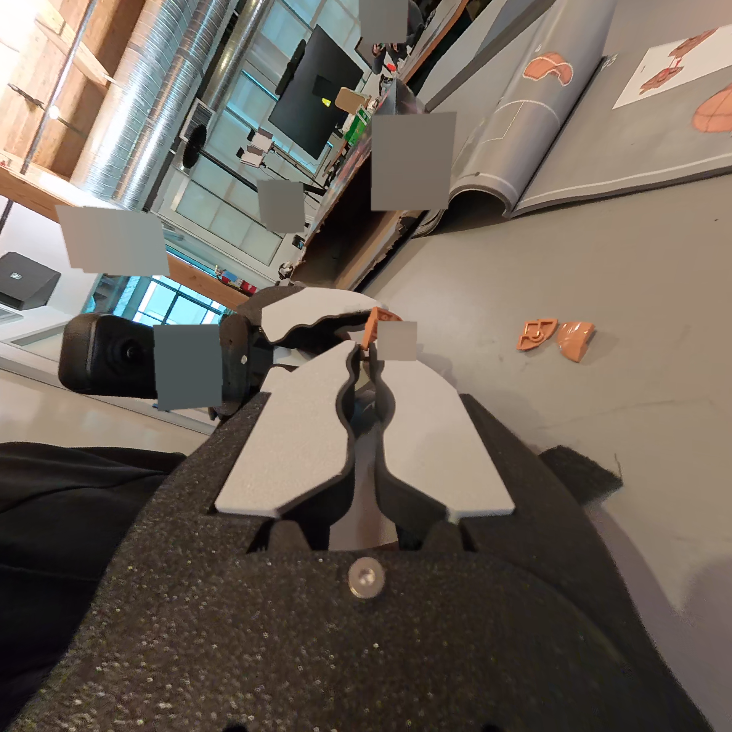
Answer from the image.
Of the spot at pixel (437, 510) and the spot at pixel (7, 691), nearest the camera position is the spot at pixel (437, 510).
The photo places the spot at pixel (357, 583) at a depth of 0.051 m.
The spot at pixel (28, 413) is more remote from the camera than the spot at pixel (470, 490) by 2.141 m.
The depth of the spot at pixel (38, 34) is 2.764 m.
